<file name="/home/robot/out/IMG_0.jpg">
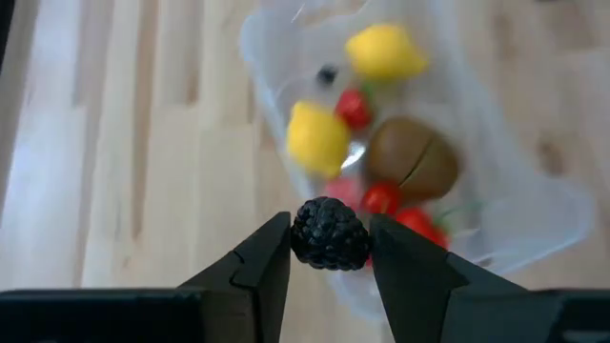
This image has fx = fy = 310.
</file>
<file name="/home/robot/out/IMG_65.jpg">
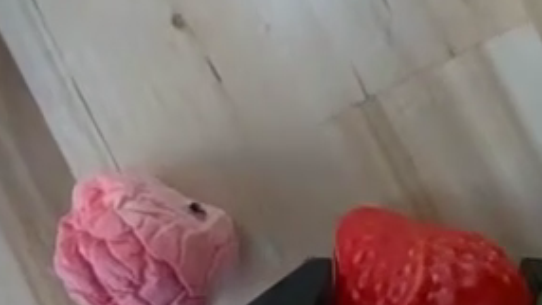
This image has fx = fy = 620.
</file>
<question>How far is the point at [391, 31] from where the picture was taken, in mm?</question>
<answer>It's 108mm away.</answer>
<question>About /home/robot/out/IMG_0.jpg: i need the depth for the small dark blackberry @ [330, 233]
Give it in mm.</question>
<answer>I'd say 97mm.</answer>
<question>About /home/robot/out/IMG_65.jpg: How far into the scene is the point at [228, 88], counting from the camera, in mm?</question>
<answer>The depth is 114mm.</answer>
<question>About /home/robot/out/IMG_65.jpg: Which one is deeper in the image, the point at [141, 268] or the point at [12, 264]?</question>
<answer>It would be the point at [12, 264].</answer>
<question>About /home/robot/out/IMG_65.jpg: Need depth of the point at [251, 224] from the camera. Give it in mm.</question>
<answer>It's roughly 112mm from the lens.</answer>
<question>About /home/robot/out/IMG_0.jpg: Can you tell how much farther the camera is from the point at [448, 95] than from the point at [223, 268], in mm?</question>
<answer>Something like 193mm.</answer>
